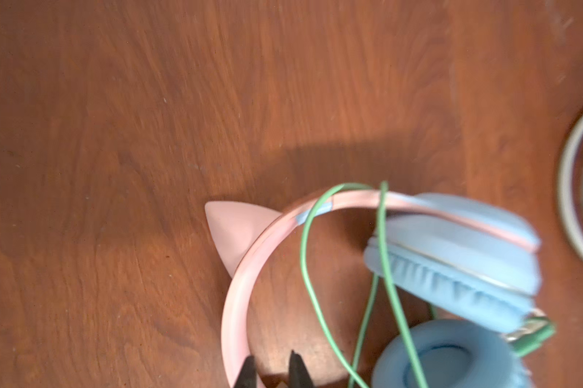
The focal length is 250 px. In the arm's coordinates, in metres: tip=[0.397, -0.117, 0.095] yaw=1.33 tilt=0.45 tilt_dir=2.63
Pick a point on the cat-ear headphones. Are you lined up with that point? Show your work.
Cat-ear headphones: at (456, 255)
Spot straight below the gripper: (256, 297)
Error right in the image ~ 0.086 m
Error up in the image ~ 0.037 m
Image right, in the arm's axes = (cos(yaw), sin(yaw)) = (cos(1.33), sin(1.33)) = (0.238, 0.971)
Image up, in the arm's axes = (-sin(yaw), cos(yaw)) = (-0.971, 0.238)
Move = error right * image right + error up * image up = 0.086 * (0.238, 0.971) + 0.037 * (-0.971, 0.238) = (-0.015, 0.092) m
New position = tip + move = (0.397, -0.117) + (-0.015, 0.092) = (0.382, -0.025) m
Distance to move = sqrt((-0.015)**2 + 0.092**2) = 0.093 m
Lined up (within 0.02 m)? 0.093 >= 0.02, so no
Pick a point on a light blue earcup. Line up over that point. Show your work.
Light blue earcup: at (480, 386)
Spot straight below the gripper: (256, 297)
Error right in the image ~ 0.112 m
Error up in the image ~ -0.028 m
Image right, in the arm's axes = (cos(yaw), sin(yaw)) = (cos(1.33), sin(1.33)) = (0.238, 0.971)
Image up, in the arm's axes = (-sin(yaw), cos(yaw)) = (-0.971, 0.238)
Move = error right * image right + error up * image up = 0.112 * (0.238, 0.971) + (-0.028) * (-0.971, 0.238) = (0.054, 0.102) m
New position = tip + move = (0.397, -0.117) + (0.054, 0.102) = (0.451, -0.015) m
Distance to move = sqrt(0.054**2 + 0.102**2) = 0.115 m
Lined up before moving (within 0.02 m)? 0.115 >= 0.02, so no
